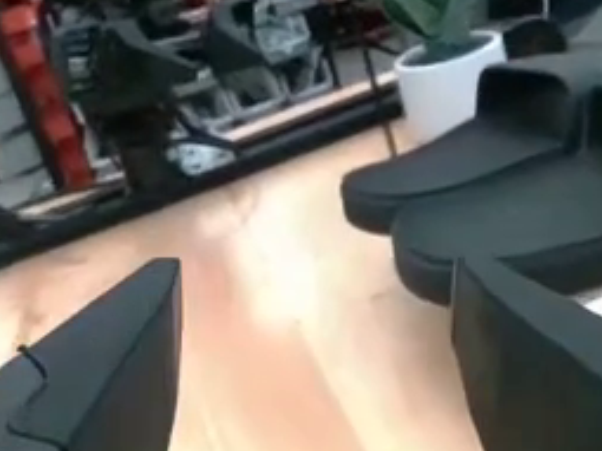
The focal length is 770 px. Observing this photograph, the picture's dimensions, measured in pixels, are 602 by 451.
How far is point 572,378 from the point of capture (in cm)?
7.7

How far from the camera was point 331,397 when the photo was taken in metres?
0.42

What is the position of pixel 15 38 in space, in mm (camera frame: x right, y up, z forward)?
(-986, 643, 2511)

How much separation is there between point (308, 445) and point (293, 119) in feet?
1.69

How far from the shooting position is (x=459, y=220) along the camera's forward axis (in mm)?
384

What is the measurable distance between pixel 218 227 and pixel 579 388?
61.7 cm

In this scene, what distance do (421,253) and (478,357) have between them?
0.27m

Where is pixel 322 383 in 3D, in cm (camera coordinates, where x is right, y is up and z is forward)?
(1.1, -8.6, 43.1)

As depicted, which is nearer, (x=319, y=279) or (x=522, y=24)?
(x=319, y=279)

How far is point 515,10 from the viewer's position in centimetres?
293.7

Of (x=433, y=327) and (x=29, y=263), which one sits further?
(x=29, y=263)

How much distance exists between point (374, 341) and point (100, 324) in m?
0.38

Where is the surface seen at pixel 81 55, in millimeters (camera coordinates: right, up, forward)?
(-166, 128, 554)

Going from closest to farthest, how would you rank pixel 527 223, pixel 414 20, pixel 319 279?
pixel 527 223
pixel 319 279
pixel 414 20

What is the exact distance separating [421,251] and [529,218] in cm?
5.4

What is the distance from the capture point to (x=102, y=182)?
0.83m

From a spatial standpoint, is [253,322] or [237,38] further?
[237,38]

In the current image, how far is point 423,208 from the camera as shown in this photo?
408mm

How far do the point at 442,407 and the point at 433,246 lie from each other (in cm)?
8.0

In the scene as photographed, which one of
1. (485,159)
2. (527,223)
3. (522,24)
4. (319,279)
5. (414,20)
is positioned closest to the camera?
(527,223)

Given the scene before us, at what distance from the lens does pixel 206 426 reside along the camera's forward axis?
1.398ft

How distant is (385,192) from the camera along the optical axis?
0.44 m

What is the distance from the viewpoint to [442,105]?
2.211 feet
